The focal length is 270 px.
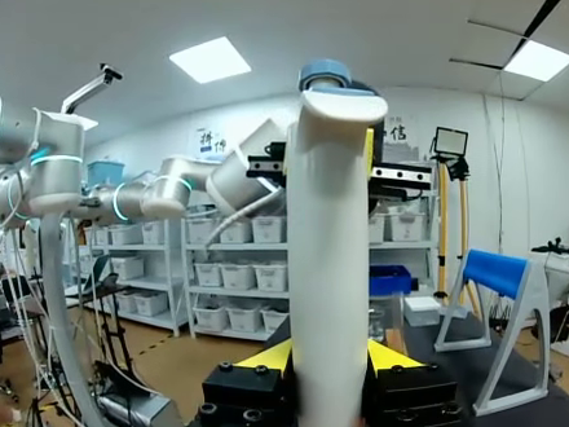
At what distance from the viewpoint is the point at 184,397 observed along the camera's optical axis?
1.44 meters

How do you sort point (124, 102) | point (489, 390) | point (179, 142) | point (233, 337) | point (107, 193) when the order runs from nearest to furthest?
point (489, 390), point (107, 193), point (233, 337), point (124, 102), point (179, 142)

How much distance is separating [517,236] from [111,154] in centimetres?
567.5

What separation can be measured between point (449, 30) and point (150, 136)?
373.8cm

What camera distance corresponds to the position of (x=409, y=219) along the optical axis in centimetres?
197.9

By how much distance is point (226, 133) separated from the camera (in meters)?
3.11

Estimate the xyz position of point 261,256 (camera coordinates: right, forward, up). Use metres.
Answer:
(-0.242, 2.830, -0.446)

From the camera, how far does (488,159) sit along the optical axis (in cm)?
225.6

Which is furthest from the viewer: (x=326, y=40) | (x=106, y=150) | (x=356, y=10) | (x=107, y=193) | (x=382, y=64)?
(x=106, y=150)

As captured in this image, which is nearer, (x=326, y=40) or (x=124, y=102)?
(x=326, y=40)

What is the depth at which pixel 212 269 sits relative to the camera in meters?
2.55

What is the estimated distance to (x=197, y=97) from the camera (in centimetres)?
294.8

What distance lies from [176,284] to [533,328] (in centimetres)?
337.2

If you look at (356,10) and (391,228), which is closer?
(356,10)

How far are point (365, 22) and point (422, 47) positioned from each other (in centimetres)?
59.0

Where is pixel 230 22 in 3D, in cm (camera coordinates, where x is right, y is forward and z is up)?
(-48.3, 172.2, 148.4)

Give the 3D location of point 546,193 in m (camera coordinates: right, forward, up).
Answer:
(2.887, 2.002, 0.338)

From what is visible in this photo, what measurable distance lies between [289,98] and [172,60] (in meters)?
1.39

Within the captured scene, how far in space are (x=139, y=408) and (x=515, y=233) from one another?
3.41 metres

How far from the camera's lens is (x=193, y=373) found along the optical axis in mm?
1789

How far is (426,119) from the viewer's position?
8.146ft

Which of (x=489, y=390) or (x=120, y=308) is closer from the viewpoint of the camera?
(x=489, y=390)

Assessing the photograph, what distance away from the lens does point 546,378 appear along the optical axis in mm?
236
